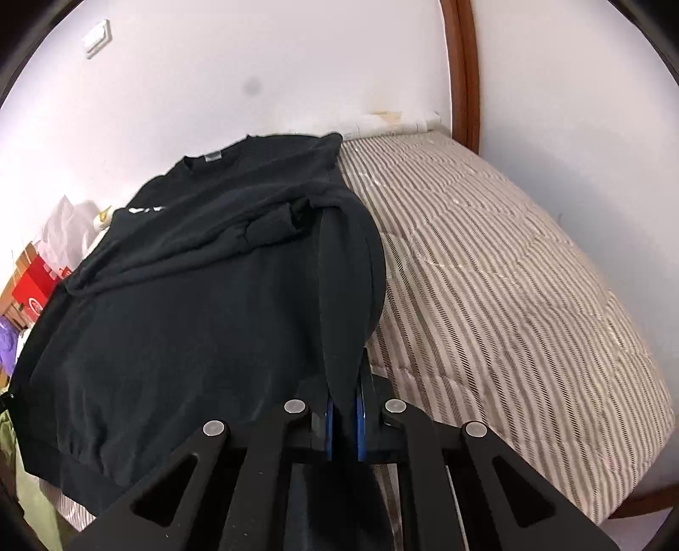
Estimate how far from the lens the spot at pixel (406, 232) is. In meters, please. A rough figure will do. Roughly 0.25 m.
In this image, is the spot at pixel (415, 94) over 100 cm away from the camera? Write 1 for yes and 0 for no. 0
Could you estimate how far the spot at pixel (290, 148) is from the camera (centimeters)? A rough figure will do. Roughly 42 cm.
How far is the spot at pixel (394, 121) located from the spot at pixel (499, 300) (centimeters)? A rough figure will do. Roughly 44 cm.
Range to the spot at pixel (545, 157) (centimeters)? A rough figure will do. Roughly 31 cm.
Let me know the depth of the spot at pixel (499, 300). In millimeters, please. Roughly 178 mm.
